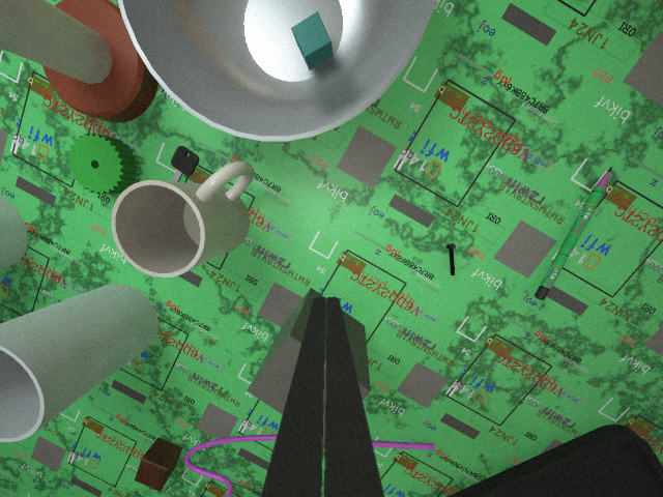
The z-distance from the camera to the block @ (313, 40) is 19 centimetres.
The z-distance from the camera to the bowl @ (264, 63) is 22 centimetres.
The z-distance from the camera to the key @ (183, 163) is 24 centimetres.
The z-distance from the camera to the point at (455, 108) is 22 centimetres.
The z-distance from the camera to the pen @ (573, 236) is 23 centimetres.
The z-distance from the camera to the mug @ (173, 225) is 24 centimetres.
